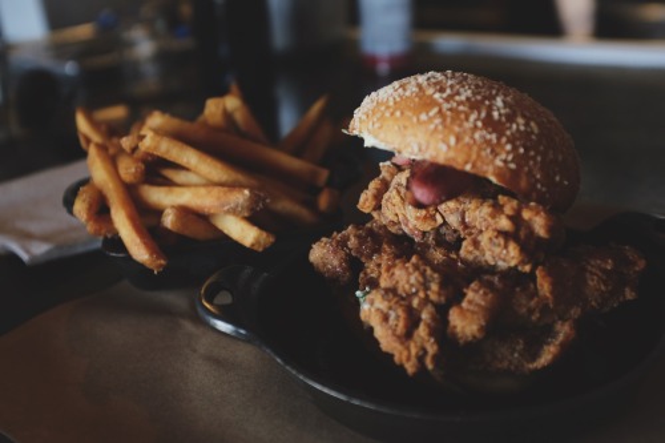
Operator: What's the span of the pile of french fries along its longest direction?
Robot: The estimate for the length of the pile of french fries is 143mm.
Operator: Work out how long the golden french fry seen at column 240, row 149 is.
Robot: The estimated length of the golden french fry seen at column 240, row 149 is 113mm.
Operator: How wide must the gripper open to fit around the golden french fry seen at column 240, row 149?
Robot: The golden french fry seen at column 240, row 149 has a width of 14mm.
Operator: Tell me the actual length of the sesame seed bun seen at column 474, row 133.
Robot: The longest side of the sesame seed bun seen at column 474, row 133 is approximately 106mm.
